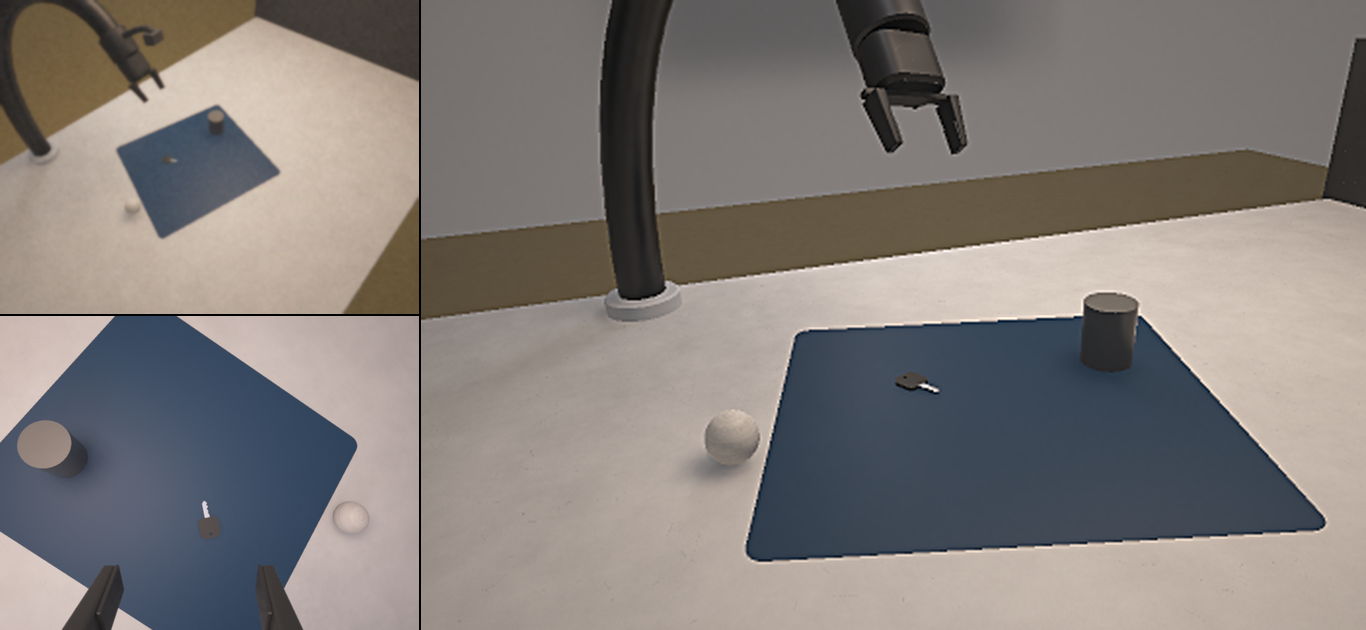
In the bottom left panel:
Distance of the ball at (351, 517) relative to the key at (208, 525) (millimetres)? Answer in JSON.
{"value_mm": 176}

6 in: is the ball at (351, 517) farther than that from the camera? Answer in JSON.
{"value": true}

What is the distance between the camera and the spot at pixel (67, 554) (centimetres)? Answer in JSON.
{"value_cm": 32.0}

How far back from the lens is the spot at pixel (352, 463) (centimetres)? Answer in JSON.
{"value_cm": 39.8}

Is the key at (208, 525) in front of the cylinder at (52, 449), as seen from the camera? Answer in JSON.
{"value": false}

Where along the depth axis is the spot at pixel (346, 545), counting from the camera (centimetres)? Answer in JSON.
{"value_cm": 37.4}

